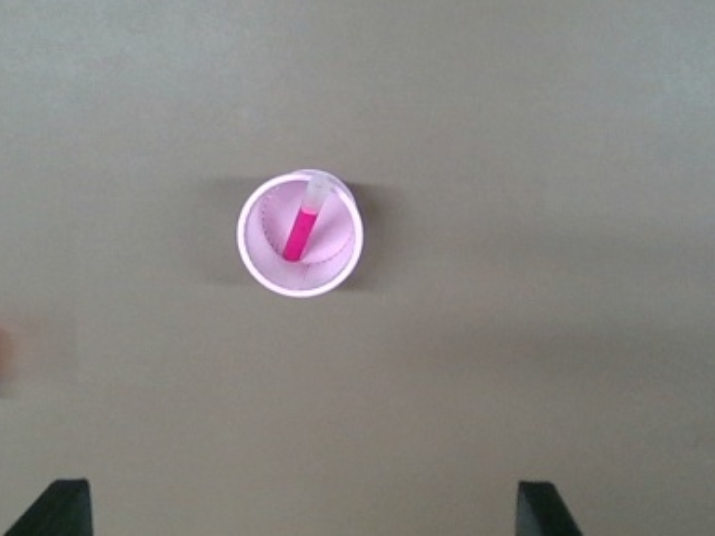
Please estimate how far the spot at pixel (257, 95) lies from the spot at pixel (349, 356). Measure in inches.
Answer: ~9.4 in.
Given the spot at pixel (527, 497) and the spot at pixel (464, 267), return the one closer to the camera.
Answer: The spot at pixel (527, 497).
The spot at pixel (527, 497) and the spot at pixel (464, 267): distance (inches)?
Answer: ~19.2 in.
How far into the scene is the spot at pixel (257, 95), counting from the camera (inches)?
Answer: ~23.4 in.
The spot at pixel (92, 399) is how far from the camera (inches)?
Answer: ~25.5 in.
